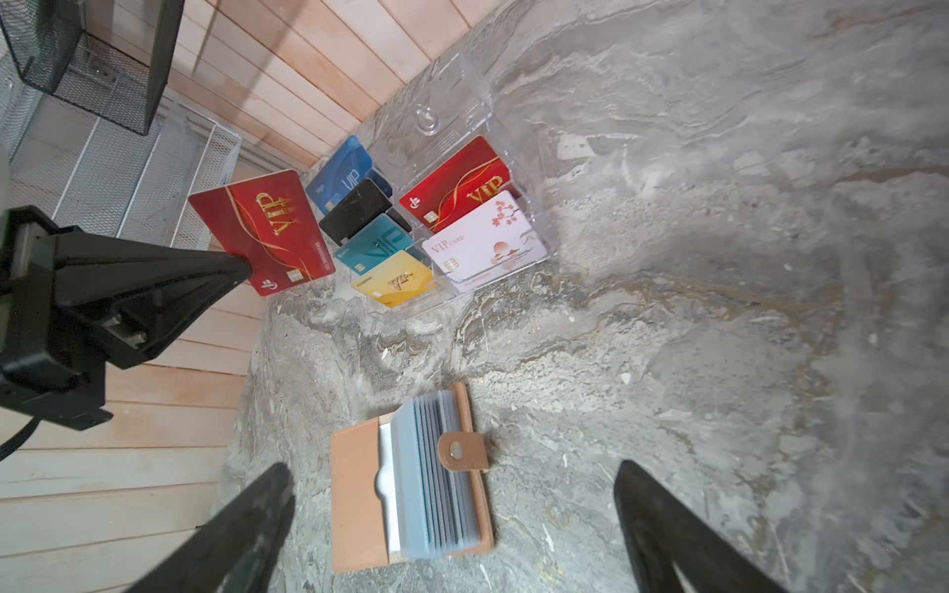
Which side should I shove the red credit card seen at column 255, row 213 from, right or left, so it slides out of the frame across the closer side edge?
right
Would a small rightward step of the gripper, as seen by the wrist camera, shrink its side-to-side gap to the blue-grey card seen at column 383, row 237?
no
To make more packing room between the gripper and the red credit card seen at column 255, row 213, which direction should the red credit card seen at column 255, row 213 be pushed, as seen from the camera, right or left?
left
A robot must accept the correct claim about distance to the camera. Which does it accept: the blue-grey card seen at column 383, row 237 is nearer or the red credit card seen at column 255, row 213 is nearer?
the red credit card is nearer
